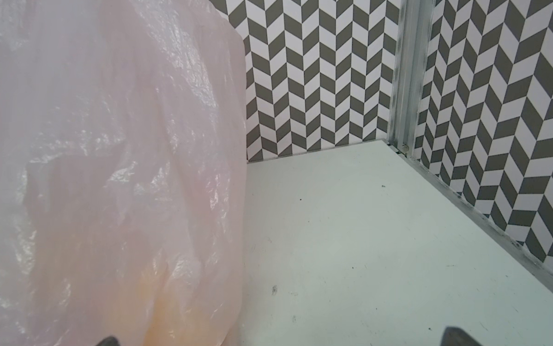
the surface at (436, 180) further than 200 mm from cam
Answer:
Yes
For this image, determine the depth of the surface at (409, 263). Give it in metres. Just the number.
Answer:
0.292
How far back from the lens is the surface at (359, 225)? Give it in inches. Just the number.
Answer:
13.3
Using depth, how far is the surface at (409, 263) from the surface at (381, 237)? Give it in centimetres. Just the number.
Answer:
3.7
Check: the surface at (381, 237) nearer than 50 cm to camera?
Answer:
Yes
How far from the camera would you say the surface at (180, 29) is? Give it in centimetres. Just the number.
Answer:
15.8
